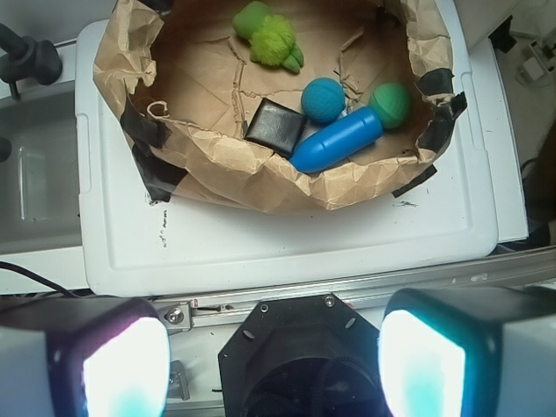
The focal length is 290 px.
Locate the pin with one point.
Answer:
(336, 142)

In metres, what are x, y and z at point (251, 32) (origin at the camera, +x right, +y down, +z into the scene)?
(-0.027, -0.179, 0.289)

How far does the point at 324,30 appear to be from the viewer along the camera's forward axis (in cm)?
30.6

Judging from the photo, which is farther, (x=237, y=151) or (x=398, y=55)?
(x=398, y=55)

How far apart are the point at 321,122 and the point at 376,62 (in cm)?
9.1

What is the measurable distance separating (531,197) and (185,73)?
40.8 centimetres

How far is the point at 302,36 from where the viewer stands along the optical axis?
0.305 metres

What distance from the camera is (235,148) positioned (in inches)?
7.77

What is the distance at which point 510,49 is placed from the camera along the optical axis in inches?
12.91

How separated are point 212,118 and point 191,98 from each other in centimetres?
3.1

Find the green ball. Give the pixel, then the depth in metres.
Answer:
[391, 104], 0.279 metres

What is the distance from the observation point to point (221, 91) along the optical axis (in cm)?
29.7

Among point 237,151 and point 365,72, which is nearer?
point 237,151

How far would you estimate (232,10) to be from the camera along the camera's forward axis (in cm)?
29.3

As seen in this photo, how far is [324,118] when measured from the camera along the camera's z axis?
0.284m

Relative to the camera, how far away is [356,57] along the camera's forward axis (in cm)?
30.4

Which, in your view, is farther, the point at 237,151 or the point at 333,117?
the point at 333,117

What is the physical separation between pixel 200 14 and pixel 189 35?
24mm

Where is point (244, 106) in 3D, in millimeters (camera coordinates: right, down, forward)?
(-34, -105, 296)
